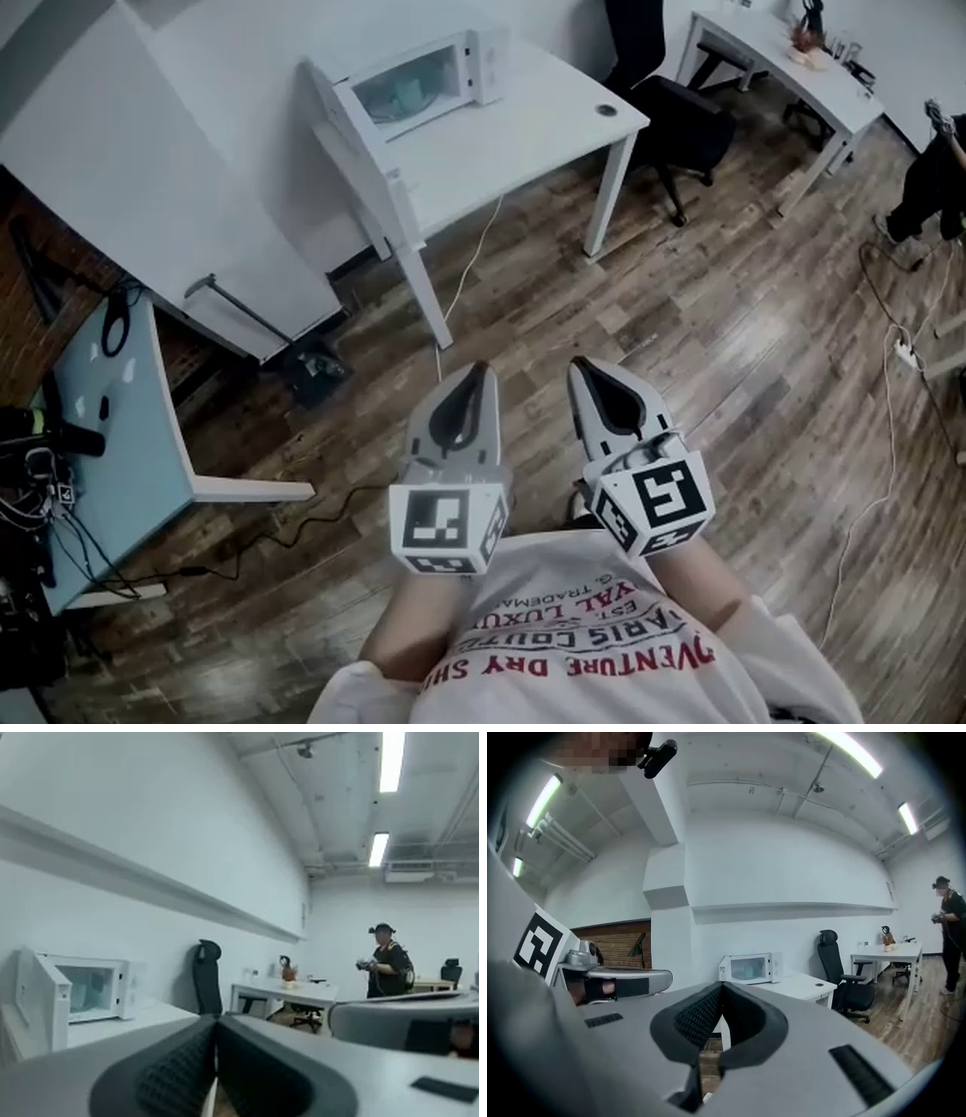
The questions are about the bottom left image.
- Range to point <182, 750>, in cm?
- 116.8 centimetres
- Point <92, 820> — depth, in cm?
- 73.7 centimetres
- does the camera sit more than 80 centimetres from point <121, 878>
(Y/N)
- Y
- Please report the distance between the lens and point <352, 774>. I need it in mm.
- 2141 millimetres
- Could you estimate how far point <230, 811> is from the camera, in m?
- 1.738 metres
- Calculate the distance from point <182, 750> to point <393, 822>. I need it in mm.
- 3290 millimetres
